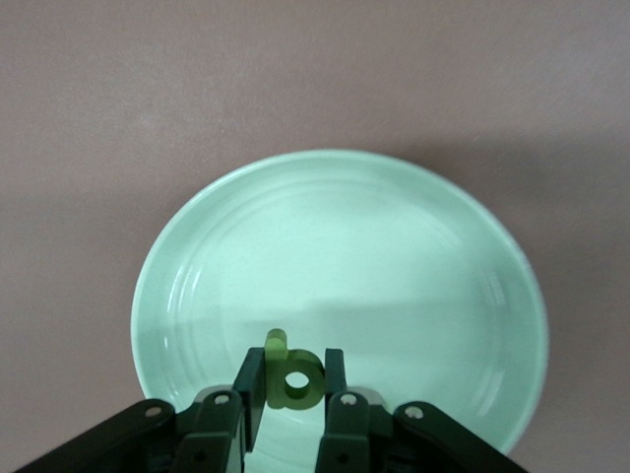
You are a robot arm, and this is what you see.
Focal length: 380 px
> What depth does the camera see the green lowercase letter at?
17 centimetres.
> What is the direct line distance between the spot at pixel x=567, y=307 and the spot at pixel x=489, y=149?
9 centimetres.
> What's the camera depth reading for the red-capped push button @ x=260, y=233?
Red-capped push button not visible.
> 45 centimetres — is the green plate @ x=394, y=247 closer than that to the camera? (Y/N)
Y.
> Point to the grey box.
Not found.
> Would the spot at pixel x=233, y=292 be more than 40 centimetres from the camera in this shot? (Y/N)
N.
